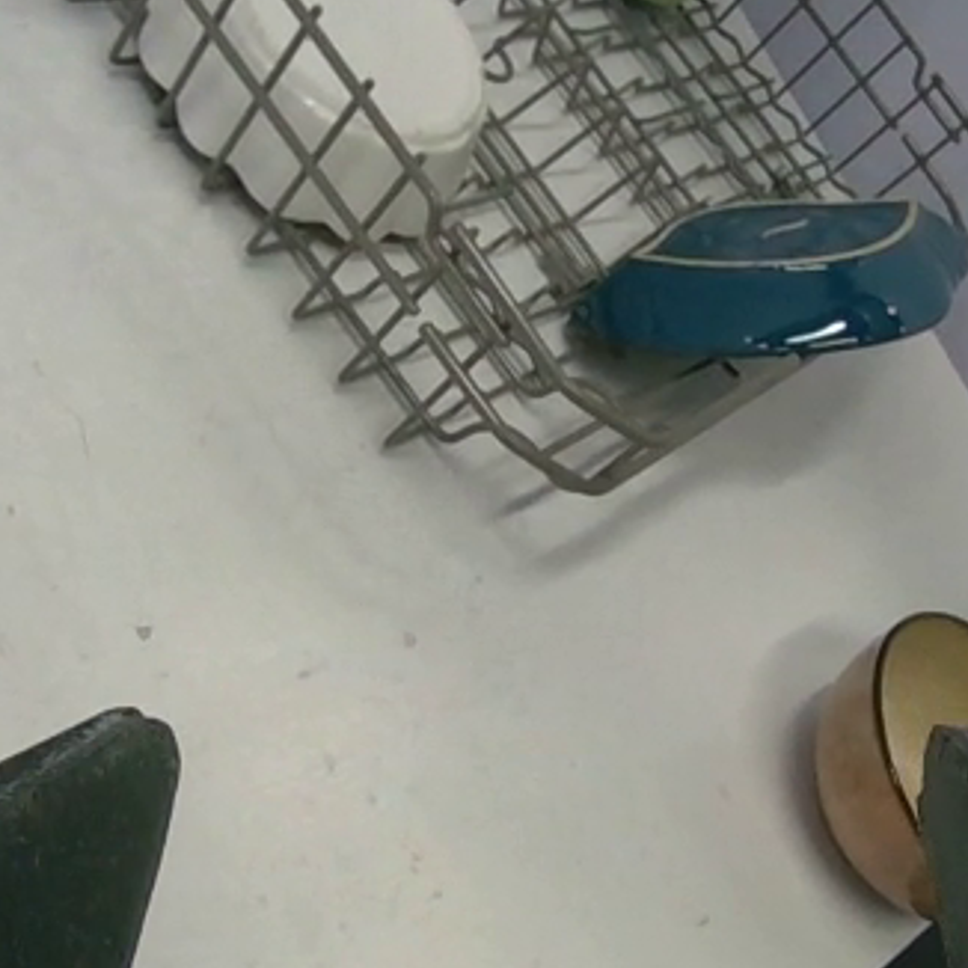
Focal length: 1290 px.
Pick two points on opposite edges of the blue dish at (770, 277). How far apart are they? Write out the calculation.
True size ≈ 16.6 cm
Edges: (600, 284), (962, 273)
Size in pixels = sqrt((962 - 600)^2 + (284 - 273)^2) = 362 px
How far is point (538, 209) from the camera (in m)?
0.597
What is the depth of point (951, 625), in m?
0.546
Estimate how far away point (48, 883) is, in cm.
11.7
